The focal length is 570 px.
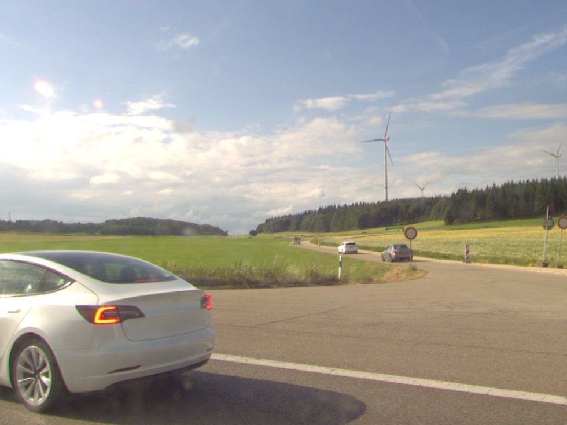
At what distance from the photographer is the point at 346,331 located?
388 inches

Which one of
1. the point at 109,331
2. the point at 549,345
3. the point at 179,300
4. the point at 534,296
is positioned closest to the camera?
the point at 109,331

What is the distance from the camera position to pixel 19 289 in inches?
233

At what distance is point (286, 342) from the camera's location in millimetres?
8838

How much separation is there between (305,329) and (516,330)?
12.3ft

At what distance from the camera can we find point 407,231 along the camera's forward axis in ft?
108

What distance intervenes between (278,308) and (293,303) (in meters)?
1.27

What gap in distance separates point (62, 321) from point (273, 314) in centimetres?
772

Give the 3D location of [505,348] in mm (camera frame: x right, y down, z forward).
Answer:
(3275, 1916, 8065)

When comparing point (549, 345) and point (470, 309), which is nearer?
point (549, 345)

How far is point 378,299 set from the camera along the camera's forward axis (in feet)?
51.6

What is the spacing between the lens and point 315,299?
1617 cm

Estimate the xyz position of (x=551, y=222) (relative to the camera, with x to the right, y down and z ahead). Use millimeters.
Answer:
(15971, 598, 32843)

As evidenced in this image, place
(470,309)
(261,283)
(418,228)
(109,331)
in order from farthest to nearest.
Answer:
(418,228) > (261,283) > (470,309) > (109,331)

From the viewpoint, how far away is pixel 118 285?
540 centimetres

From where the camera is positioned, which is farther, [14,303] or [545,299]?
[545,299]

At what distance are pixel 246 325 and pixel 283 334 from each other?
52.8 inches

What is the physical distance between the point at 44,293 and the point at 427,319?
8051mm

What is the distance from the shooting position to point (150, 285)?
5573 millimetres

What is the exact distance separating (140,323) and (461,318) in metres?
8.14

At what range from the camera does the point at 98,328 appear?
16.6ft

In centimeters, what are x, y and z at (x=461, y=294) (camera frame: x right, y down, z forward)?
(544, 240, 1688)

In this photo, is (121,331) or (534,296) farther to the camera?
(534,296)
